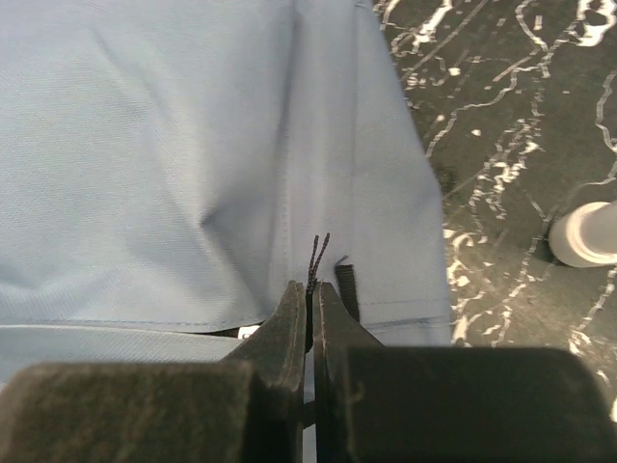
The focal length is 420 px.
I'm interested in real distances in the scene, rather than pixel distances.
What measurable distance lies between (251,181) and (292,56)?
6.0 centimetres

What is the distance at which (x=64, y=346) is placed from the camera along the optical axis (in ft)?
0.584

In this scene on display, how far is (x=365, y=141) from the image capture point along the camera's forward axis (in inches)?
7.76

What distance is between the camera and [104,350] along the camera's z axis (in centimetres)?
17.5

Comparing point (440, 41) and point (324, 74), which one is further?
point (440, 41)

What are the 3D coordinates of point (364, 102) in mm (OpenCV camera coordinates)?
(27, -61, 198)

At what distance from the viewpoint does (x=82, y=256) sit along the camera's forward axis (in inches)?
6.86

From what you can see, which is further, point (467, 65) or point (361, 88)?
point (467, 65)

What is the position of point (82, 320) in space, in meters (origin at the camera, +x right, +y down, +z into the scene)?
(-0.095, 0.037, 0.176)

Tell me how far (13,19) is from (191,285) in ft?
0.457

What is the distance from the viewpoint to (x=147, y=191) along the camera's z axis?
0.172 meters

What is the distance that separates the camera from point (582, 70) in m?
0.277

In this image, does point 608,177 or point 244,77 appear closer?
point 244,77

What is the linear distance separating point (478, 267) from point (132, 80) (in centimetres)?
23.0

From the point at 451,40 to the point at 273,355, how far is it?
0.298m

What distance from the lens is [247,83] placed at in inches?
6.97

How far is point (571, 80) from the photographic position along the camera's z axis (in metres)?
0.278
